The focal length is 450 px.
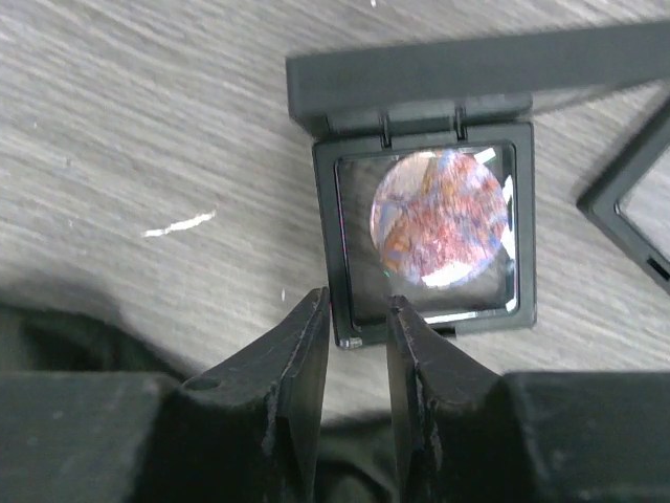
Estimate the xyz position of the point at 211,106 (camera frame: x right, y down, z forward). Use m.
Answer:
(-0.039, -0.046, 0.147)

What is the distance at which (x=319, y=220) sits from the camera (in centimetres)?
15.4

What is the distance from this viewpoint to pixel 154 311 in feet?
0.532

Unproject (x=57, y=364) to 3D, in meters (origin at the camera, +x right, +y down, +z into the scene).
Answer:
(-0.083, 0.034, 0.141)

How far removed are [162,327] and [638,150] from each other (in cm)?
17.3

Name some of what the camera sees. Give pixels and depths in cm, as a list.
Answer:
- open box [529,232]: 14.6 cm
- brooch [438,217]: 14.0 cm

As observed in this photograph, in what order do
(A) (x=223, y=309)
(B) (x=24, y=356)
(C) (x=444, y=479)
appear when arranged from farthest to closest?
1. (A) (x=223, y=309)
2. (B) (x=24, y=356)
3. (C) (x=444, y=479)

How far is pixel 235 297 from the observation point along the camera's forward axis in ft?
0.527

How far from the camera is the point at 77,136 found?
0.492ft

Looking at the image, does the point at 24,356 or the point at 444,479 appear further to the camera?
the point at 24,356

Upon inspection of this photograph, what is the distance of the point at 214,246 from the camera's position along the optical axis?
0.157 m

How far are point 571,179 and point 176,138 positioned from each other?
0.133 meters

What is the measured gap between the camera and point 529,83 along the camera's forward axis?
75mm

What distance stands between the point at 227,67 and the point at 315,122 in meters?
0.072

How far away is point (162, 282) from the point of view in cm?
16.0

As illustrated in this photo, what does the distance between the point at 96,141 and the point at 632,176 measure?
0.577 ft

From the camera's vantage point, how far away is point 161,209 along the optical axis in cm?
15.4

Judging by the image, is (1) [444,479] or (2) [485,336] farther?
(2) [485,336]
